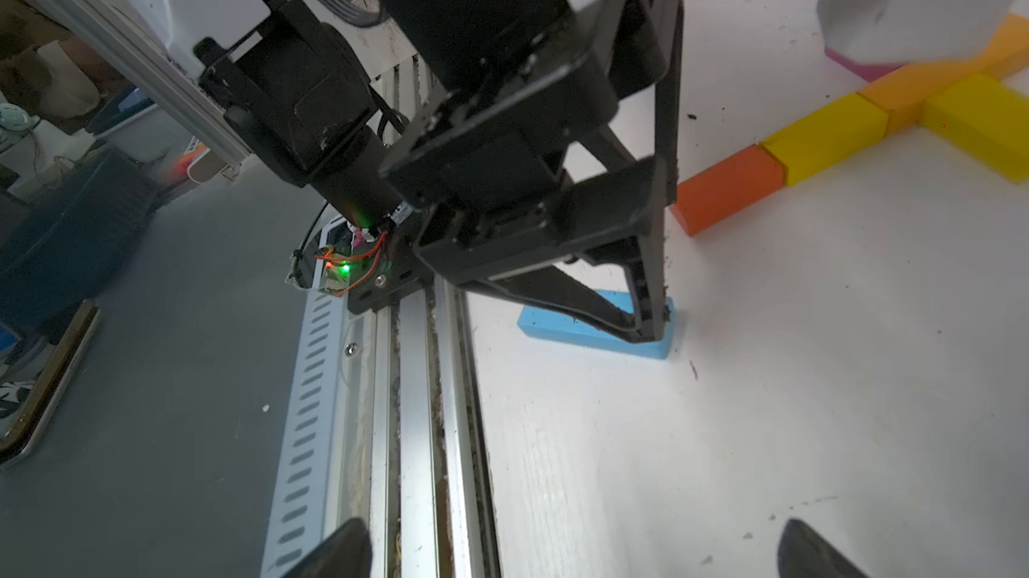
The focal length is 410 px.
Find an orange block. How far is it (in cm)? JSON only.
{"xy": [725, 197], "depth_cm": 23.9}
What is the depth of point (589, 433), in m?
0.207
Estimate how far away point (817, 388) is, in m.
0.182
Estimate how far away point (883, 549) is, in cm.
14.8
